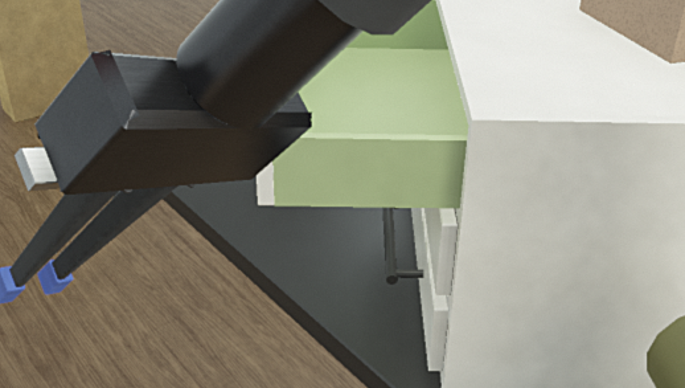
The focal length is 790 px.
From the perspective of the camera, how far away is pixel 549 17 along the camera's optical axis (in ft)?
2.314

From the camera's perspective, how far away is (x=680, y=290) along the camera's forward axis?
0.605 m

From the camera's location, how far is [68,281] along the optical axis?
41.2cm

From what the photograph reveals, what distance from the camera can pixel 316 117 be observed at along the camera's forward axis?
0.711m

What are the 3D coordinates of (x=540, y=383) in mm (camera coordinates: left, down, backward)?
(-167, 160, -660)

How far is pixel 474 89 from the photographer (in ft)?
1.878

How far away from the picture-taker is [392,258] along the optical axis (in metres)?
0.747

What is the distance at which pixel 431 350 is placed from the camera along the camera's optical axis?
2.182 ft

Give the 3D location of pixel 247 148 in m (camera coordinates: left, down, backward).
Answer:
(0.040, -0.019, -0.335)

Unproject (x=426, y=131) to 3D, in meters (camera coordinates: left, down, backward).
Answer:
(-0.074, -0.055, -0.689)

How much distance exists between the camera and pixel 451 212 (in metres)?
0.611

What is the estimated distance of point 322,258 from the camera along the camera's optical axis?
32.85 inches
